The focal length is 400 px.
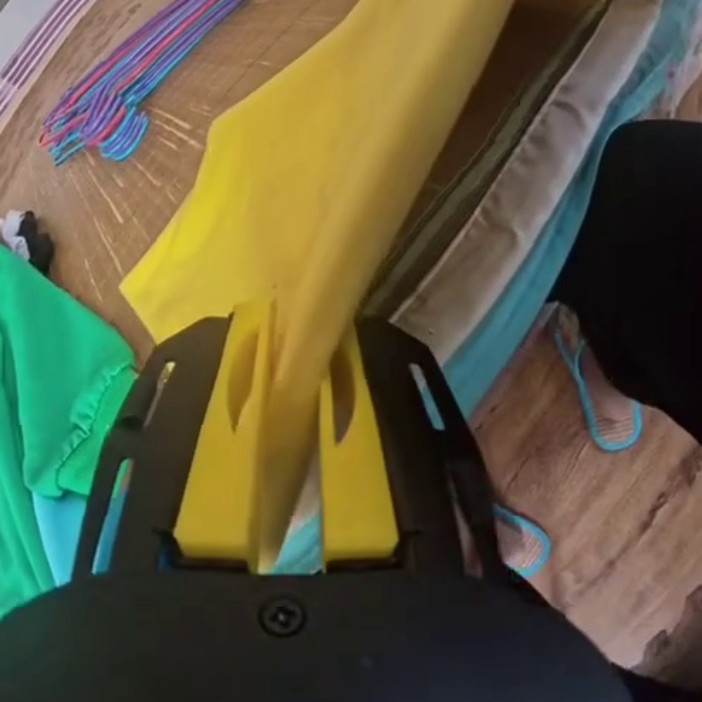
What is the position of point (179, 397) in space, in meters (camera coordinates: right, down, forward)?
(-0.038, 0.011, 0.084)

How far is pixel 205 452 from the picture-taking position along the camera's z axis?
0.075 m

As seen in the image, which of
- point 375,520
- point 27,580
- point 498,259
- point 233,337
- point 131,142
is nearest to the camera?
point 375,520

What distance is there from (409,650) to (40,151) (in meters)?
1.003

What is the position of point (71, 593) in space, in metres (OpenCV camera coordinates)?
(-0.041, 0.039, 0.046)

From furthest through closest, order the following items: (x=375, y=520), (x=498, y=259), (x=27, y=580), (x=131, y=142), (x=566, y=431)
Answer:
(x=566, y=431) > (x=131, y=142) > (x=27, y=580) > (x=498, y=259) > (x=375, y=520)

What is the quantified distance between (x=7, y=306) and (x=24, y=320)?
5.1 centimetres

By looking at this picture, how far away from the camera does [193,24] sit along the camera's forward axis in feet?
1.176

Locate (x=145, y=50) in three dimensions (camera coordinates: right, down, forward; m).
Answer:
(-0.235, -0.350, 0.344)

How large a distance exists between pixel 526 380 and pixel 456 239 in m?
0.540

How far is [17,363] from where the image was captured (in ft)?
0.940

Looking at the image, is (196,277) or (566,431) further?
(566,431)

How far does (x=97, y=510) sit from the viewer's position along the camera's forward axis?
0.210ft

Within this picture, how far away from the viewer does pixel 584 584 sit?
1.774ft

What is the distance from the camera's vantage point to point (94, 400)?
0.244 metres

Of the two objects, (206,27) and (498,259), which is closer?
(498,259)

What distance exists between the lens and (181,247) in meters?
0.262

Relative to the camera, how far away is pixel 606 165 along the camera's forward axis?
0.175 m

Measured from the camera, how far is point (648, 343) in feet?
0.646

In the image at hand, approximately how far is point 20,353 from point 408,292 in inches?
13.63

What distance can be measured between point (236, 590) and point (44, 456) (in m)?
0.279

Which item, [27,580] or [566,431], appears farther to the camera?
[566,431]

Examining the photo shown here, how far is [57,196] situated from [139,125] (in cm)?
22.9
